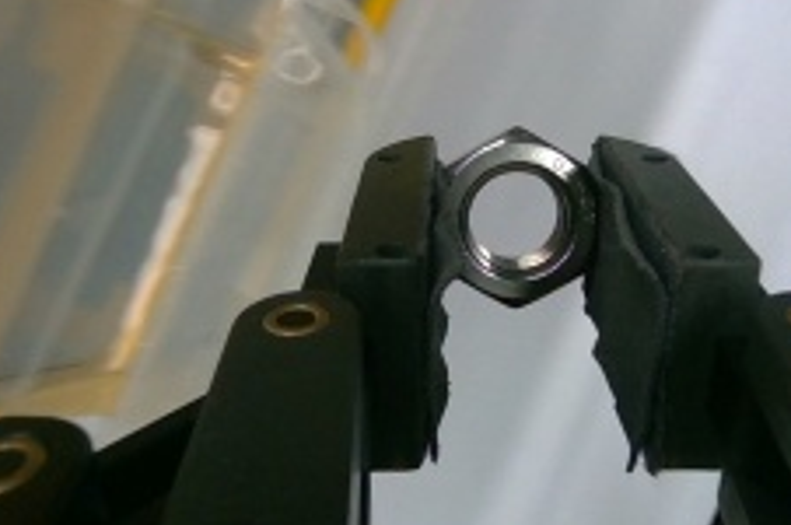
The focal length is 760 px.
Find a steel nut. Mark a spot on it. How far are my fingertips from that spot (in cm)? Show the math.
Where the fingertips would meet: pixel (534, 278), depth ≈ 11.2 cm
Steel nut: pixel (512, 278), depth ≈ 11.2 cm
Forward = object depth − fingertip depth = 11.2 − 11.2 = 0.0 cm
Right of the fingertips ≈ -0.3 cm
Down from the fingertips ≈ 0.0 cm
Total distance = √(forward² + right² + down²) = √(0.0² + (-0.3)² + 0.0²) = 0.3 cm
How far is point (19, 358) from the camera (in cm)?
23.2
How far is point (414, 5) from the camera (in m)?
0.41
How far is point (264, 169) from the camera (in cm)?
35.2
